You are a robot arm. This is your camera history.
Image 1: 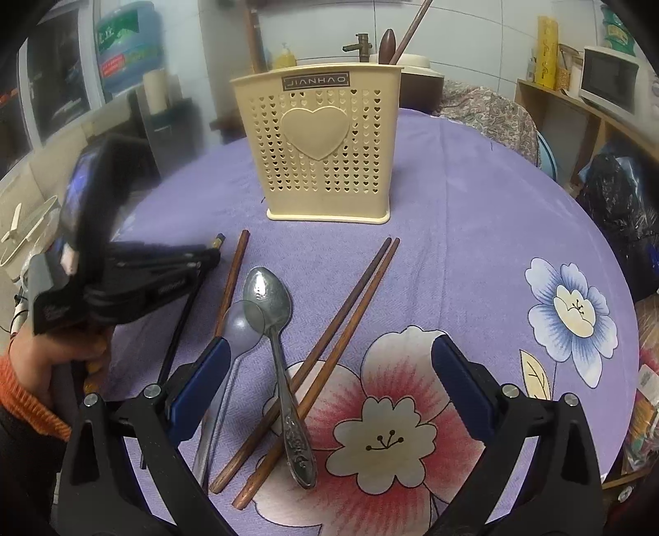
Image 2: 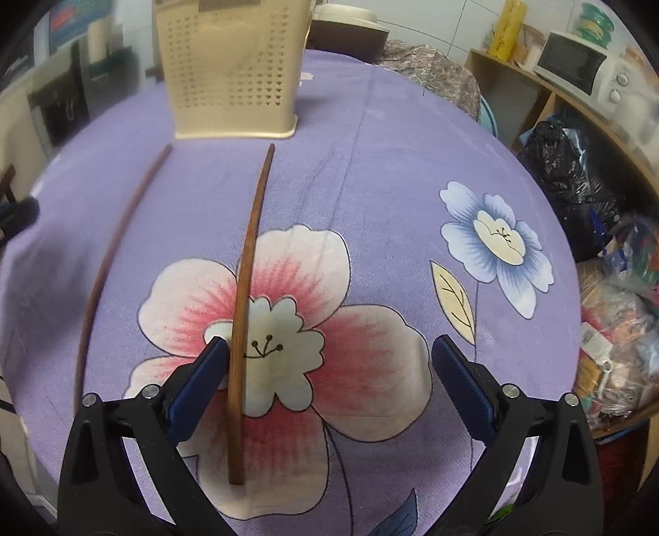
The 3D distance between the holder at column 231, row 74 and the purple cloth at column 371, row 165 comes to 15.5cm.
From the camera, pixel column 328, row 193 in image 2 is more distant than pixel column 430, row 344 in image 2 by 5.4cm.
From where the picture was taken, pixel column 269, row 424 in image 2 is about 9.8cm away.
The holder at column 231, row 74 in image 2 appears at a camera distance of 16.2cm.
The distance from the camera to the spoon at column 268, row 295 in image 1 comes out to 18.0cm.
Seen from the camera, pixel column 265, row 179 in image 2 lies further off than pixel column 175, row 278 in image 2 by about 5.4cm.
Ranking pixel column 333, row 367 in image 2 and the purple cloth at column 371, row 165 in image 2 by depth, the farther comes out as the purple cloth at column 371, row 165 in image 2.
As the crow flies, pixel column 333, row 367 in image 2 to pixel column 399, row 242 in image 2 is 9.5cm.
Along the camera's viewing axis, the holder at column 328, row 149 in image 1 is 20.0cm out.
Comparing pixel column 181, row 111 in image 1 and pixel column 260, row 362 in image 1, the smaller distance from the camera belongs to pixel column 260, row 362 in image 1.
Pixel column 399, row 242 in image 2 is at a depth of 17.0cm.
